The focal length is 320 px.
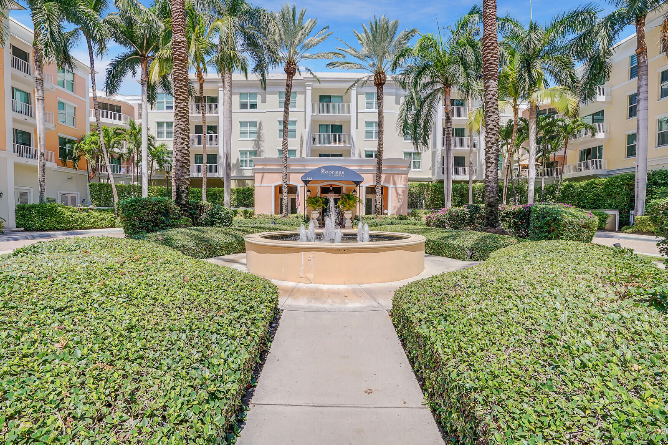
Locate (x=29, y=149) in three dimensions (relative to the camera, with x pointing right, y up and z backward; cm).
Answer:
(-2196, 530, -2333)

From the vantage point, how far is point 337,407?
3.24 metres

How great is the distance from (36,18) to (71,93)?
1312 cm

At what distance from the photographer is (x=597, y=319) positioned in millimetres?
3109

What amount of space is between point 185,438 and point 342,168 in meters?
19.2

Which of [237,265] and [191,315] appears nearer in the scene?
[191,315]

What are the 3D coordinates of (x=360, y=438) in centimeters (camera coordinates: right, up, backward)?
(23, -189, -282)

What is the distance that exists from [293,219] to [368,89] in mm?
17711

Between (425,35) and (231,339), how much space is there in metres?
21.4

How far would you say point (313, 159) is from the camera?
25203 millimetres

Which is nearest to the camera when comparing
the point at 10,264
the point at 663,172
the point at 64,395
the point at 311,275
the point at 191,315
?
the point at 64,395

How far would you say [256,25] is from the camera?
22.2 m

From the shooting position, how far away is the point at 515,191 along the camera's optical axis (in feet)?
99.4

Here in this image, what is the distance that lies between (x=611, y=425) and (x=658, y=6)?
85.1 feet

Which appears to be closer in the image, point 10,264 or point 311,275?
point 10,264

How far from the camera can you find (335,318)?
17.5 feet

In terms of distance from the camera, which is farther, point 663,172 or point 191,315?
point 663,172

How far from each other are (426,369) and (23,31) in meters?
33.8

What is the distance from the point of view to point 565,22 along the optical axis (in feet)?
64.8

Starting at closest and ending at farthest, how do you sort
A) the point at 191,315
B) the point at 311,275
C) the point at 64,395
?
the point at 64,395
the point at 191,315
the point at 311,275

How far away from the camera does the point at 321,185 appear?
25.4 meters

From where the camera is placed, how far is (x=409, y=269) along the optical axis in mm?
7934

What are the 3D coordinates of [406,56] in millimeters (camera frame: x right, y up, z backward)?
(4348, 10058, -19531)
